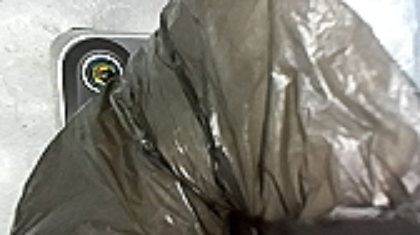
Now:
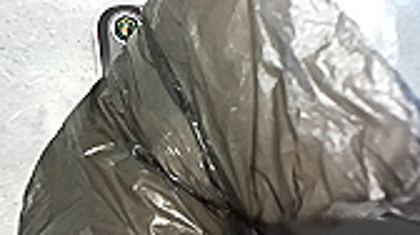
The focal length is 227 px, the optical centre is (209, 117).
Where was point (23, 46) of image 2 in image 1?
out of view
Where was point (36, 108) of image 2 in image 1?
out of view
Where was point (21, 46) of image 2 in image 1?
out of view
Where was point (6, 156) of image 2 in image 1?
out of view
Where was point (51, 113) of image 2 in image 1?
out of view
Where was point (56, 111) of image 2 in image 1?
out of view
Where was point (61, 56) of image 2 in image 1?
[10, 28]
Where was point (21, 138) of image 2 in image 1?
out of view
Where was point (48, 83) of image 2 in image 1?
out of view
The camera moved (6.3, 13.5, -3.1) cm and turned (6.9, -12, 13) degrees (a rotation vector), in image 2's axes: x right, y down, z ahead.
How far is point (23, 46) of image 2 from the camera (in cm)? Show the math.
In image 1: out of view, so can't triangulate
Depth by eye: about 61.8 cm
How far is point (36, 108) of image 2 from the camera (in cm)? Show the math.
In image 1: out of view, so can't triangulate
Depth by eye: about 63.7 cm
